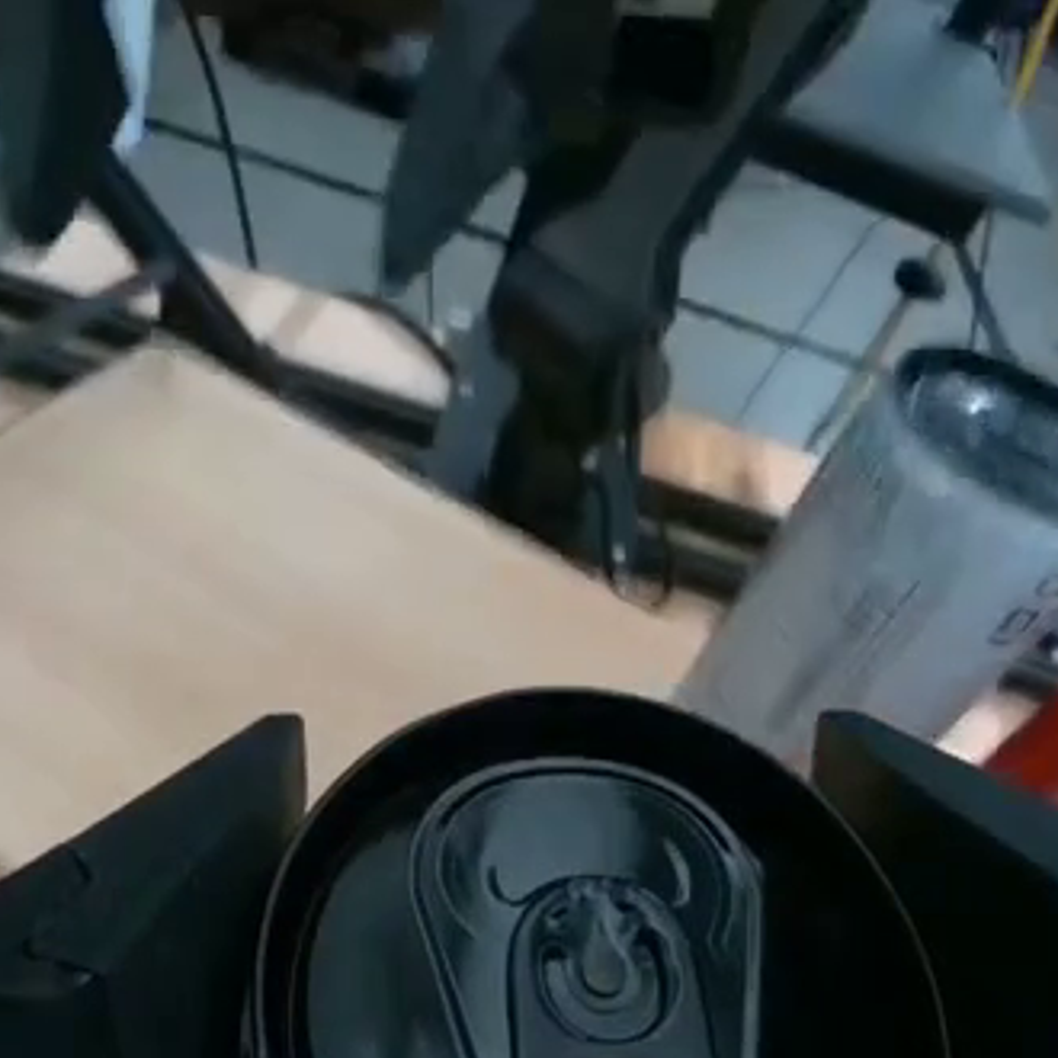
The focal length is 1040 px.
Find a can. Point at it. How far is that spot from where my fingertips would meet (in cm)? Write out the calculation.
Where the fingertips would meet: pixel (576, 751), depth ~ 10.9 cm
Can: pixel (979, 492), depth ~ 18.4 cm
Ahead = object depth - fingertip depth = 18.4 - 10.9 = 7.5 cm
Right of the fingertips ~ 7.9 cm
Down from the fingertips ~ -3.3 cm
Straight-line distance = sqrt(ahead**2 + right**2 + down**2) = sqrt(7.5**2 + 7.9**2 + (-3.3)**2) = 11.4 cm
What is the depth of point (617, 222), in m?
0.485
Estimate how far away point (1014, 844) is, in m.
0.074
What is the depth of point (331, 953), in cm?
7.7
